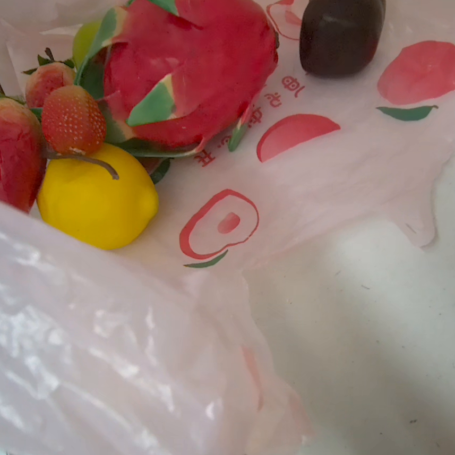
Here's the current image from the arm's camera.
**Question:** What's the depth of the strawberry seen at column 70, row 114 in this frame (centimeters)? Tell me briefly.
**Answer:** Around 20.3 cm.

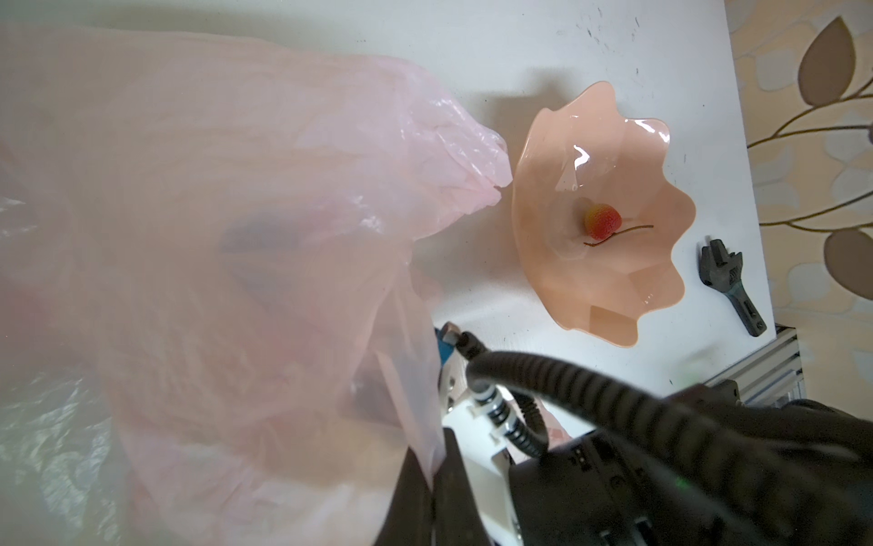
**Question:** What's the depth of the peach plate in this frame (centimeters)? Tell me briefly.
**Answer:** Around 36.7 cm.

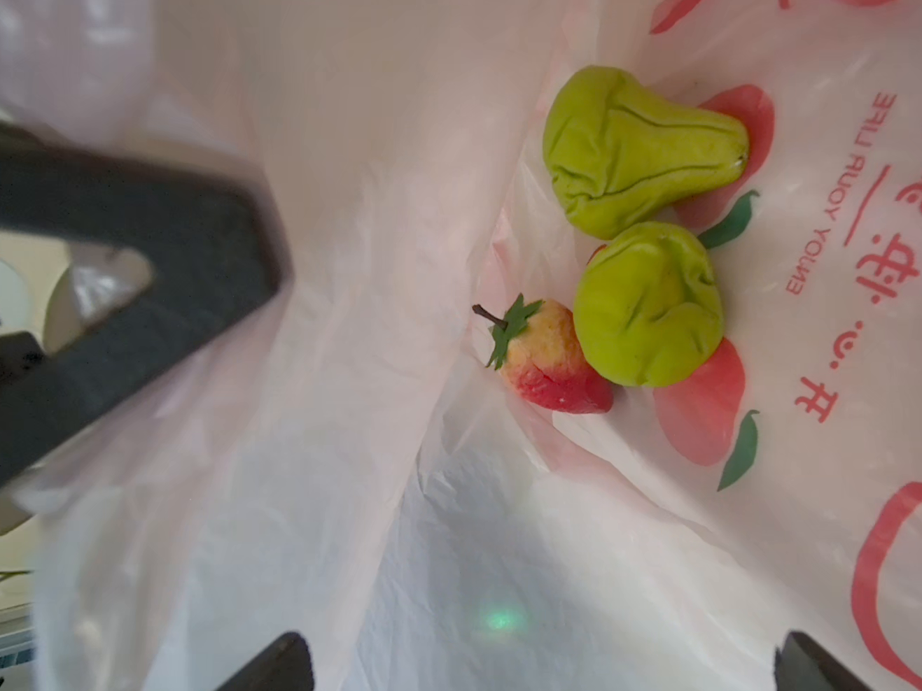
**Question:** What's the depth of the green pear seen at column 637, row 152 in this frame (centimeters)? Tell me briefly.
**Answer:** Around 19.0 cm.

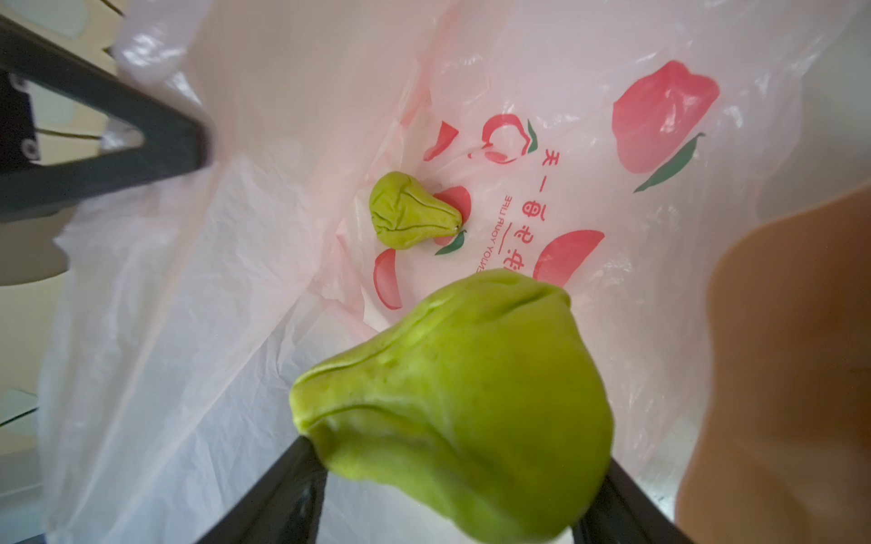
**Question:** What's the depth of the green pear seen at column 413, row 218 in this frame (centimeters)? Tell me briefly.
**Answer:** Around 26.6 cm.

